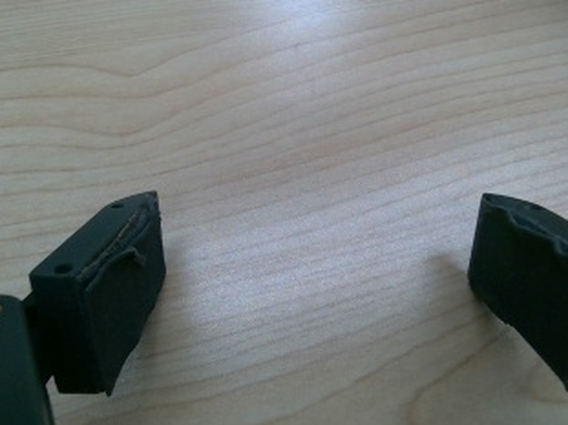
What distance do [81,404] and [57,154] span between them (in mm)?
71

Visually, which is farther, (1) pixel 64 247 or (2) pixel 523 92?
(2) pixel 523 92

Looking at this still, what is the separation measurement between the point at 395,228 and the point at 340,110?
42 millimetres

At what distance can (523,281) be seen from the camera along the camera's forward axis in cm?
7.3

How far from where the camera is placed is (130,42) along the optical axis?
0.450ft

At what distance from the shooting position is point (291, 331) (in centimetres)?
9.5

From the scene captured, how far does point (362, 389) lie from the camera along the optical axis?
9.0 centimetres

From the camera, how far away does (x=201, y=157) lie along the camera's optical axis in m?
0.116

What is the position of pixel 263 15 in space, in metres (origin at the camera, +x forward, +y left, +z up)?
(0.144, 0.007, 0.072)

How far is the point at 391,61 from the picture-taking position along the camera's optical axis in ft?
0.442

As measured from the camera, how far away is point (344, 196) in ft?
0.366

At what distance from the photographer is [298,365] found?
0.092 m

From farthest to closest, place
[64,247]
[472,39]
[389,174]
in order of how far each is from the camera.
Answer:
[472,39]
[389,174]
[64,247]

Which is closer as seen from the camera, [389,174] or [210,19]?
[389,174]

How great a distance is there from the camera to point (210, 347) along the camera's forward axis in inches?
3.66

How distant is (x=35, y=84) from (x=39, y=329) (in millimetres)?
101

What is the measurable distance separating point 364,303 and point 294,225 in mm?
27

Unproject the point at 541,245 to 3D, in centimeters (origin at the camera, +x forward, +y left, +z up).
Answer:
(6.7, -4.3, -0.6)

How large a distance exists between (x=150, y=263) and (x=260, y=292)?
29 mm

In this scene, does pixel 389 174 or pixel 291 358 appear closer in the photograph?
pixel 291 358

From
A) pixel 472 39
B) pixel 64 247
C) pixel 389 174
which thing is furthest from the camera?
pixel 472 39

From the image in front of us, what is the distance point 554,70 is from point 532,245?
97 mm

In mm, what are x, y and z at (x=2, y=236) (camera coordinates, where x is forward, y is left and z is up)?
(105, 76, -6)
